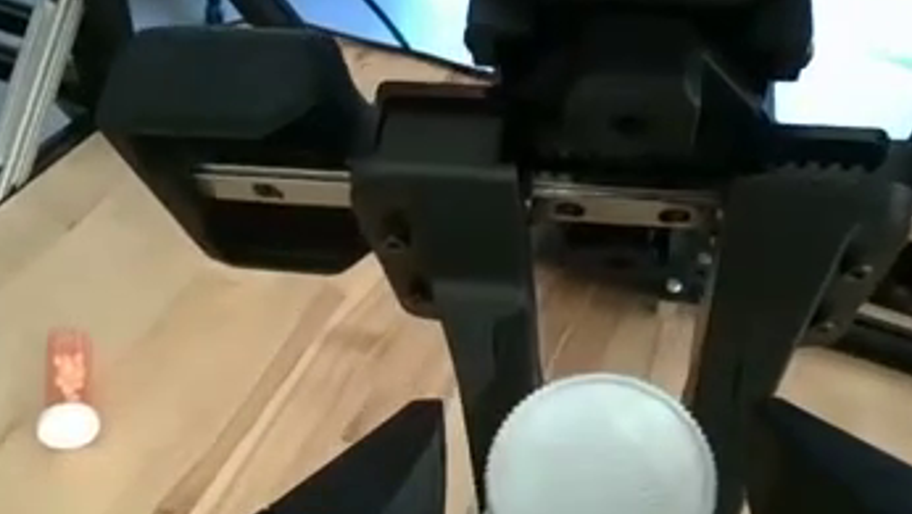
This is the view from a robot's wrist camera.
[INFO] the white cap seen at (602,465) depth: 9.5 centimetres
